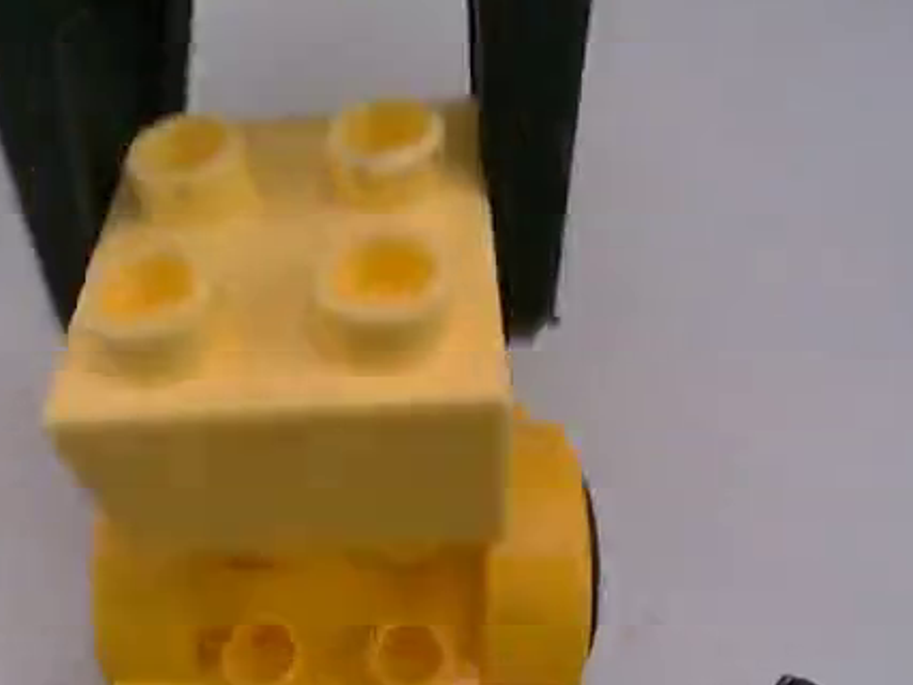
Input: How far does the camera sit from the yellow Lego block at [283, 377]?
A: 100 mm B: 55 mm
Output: B: 55 mm
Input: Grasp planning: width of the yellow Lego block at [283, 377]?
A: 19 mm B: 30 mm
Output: B: 30 mm
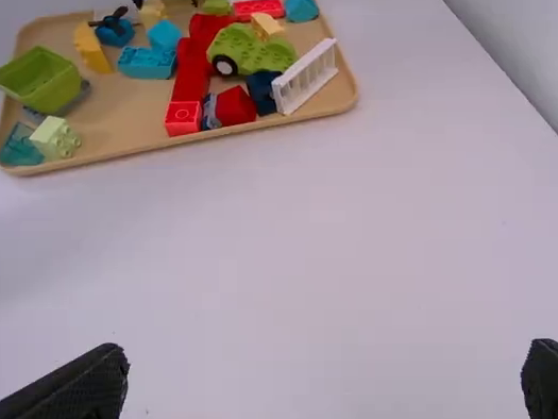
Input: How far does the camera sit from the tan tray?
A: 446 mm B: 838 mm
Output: A: 446 mm
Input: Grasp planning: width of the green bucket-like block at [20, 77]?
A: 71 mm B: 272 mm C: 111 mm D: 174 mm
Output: A: 71 mm
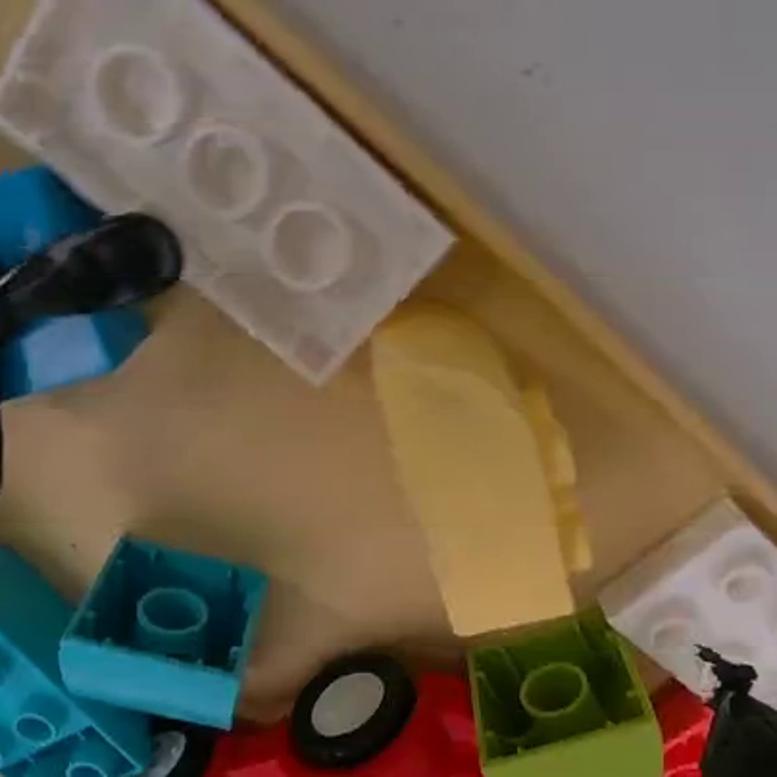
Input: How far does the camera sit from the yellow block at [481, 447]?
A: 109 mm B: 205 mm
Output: A: 109 mm
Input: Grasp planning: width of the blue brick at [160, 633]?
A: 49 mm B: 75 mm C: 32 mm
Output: C: 32 mm
